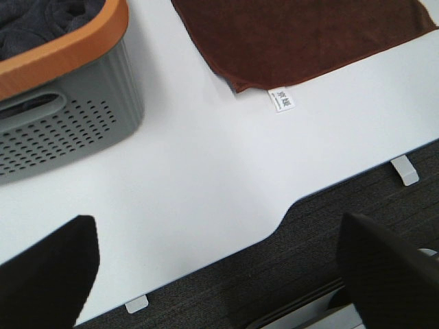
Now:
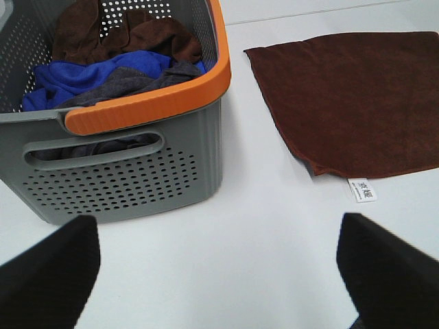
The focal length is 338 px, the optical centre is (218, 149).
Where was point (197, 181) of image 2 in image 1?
[116, 123]
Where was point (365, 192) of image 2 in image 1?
[284, 101]
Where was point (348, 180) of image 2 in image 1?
[268, 91]
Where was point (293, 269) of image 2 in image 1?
[224, 188]
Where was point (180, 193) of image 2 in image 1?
[100, 137]
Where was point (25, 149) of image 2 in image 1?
out of view
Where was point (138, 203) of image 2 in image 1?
[57, 156]
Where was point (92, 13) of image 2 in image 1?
out of view
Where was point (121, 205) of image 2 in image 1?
[37, 161]
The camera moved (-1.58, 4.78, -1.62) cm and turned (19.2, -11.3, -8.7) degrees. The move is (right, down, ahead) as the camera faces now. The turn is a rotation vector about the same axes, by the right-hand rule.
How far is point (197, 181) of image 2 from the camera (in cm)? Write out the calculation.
Match in image 1: (116, 123)
Lens distortion: small
Without the rotation = (116, 123) rotated by (-19.2, 11.3, 8.7) degrees = (181, 227)
Disparity in y = 227 - 181 = 46 px
Pixels from centre = 227 - 149 = 78 px
Depth = (focal length * move down - pixels from centre * move ahead) / disparity = (338 * 4.78 - 78 * (-1.62)) / 46 = (1615.64 - (-126.36)) / 46 = 1742 / 46 = 37.9 cm
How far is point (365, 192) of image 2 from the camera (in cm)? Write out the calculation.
Match in image 1: (284, 101)
Lens distortion: small
Without the rotation = (284, 101) rotated by (-19.2, 11.3, 8.7) degrees = (357, 233)
Disparity in y = 233 - 192 = 41 px
Pixels from centre = 233 - 149 = 84 px
Depth = (focal length * move down - pixels from centre * move ahead) / disparity = (338 * 4.78 - 84 * (-1.62)) / 41 = (1615.64 - (-136.08)) / 41 = 1751.72 / 41 = 42.7 cm
